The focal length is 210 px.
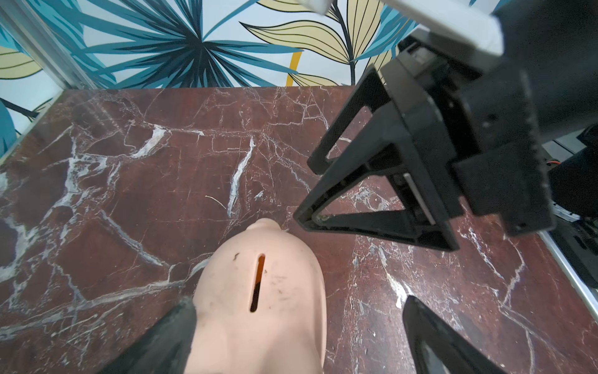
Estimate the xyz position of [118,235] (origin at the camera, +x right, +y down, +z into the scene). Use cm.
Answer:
(-20.9, 5.4, 24.4)

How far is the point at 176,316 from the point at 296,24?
43.9 cm

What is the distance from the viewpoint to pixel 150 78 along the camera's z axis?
0.439 metres

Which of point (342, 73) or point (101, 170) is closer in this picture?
point (101, 170)

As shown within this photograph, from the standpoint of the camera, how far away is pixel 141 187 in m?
0.278

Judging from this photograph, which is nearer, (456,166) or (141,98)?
(456,166)

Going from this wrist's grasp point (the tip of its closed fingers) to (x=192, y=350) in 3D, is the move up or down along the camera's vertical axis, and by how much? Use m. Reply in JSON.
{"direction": "down", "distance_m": 0.028}

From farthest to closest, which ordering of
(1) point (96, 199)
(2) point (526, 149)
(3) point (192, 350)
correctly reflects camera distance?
(1) point (96, 199)
(3) point (192, 350)
(2) point (526, 149)

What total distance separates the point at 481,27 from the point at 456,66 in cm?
1.2

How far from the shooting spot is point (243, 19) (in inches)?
14.43

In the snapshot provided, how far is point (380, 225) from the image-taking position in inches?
4.35

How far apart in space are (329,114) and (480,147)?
1.040ft

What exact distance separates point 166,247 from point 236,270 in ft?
0.502

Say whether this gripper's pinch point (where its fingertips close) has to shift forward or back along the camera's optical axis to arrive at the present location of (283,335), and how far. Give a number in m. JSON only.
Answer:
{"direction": "forward", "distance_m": 0.020}

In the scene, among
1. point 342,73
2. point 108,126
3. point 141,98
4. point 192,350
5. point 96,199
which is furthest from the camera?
point 342,73

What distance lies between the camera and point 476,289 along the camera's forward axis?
22.4 cm

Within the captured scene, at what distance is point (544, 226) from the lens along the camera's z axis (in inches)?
2.94

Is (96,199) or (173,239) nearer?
(173,239)

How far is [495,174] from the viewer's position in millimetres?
68

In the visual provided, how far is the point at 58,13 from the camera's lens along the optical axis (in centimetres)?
34.4

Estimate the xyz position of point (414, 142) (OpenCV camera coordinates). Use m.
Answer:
(0.038, -0.013, 0.068)

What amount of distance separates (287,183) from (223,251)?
6.04 inches

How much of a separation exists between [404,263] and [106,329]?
0.307m

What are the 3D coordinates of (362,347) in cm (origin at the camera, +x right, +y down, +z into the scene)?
(6.0, 14.1, 19.6)

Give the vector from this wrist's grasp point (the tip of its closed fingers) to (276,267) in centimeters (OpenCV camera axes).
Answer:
(-1.4, -0.1, 4.0)

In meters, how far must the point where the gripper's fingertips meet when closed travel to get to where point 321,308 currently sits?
0.052

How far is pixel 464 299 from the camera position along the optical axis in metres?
0.219
